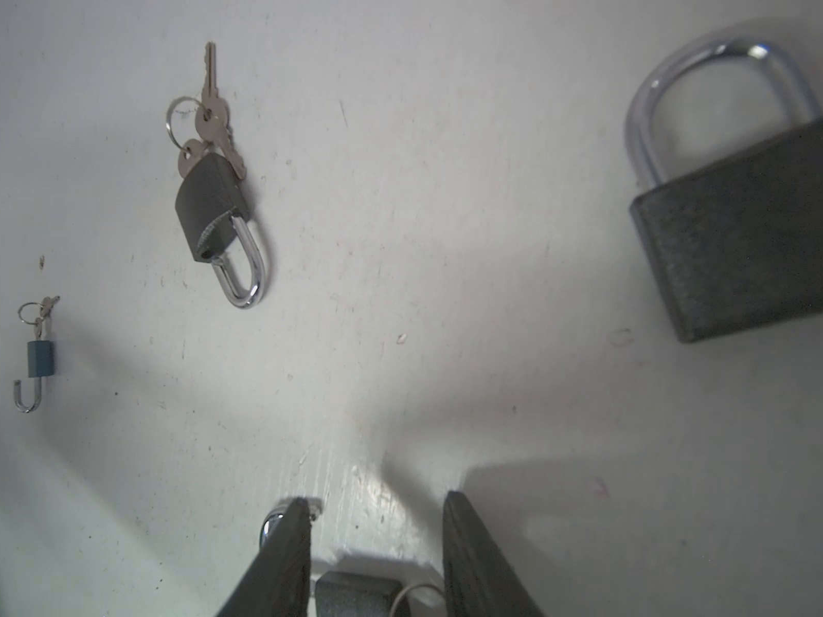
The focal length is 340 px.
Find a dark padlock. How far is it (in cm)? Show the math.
Pixel: (729, 223)
Opposite edges: (717, 32), (738, 330)
Apparent size = √((738 − 717)² + (330 − 32)²) = 299 px
Physical size ≈ 5.8 cm
Distance = focal length × physical size ÷ apparent size = 340 × 5.8 ÷ 299 = 6.6 cm
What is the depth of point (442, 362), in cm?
9.8
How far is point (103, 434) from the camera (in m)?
0.21
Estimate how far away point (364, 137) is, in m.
0.11
